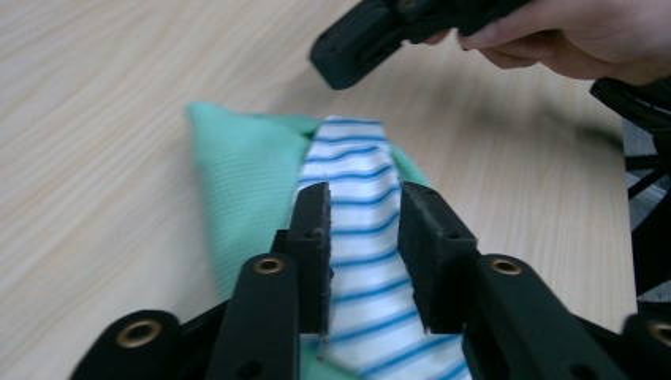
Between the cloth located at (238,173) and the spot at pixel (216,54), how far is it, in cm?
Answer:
approximately 13.2 cm
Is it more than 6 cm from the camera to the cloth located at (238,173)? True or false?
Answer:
true
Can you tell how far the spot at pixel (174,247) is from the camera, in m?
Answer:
approximately 0.165 m
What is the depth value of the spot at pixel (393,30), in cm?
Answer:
approximately 14.9 cm
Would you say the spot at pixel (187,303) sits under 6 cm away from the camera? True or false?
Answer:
false
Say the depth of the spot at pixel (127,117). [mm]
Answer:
approximately 198 mm
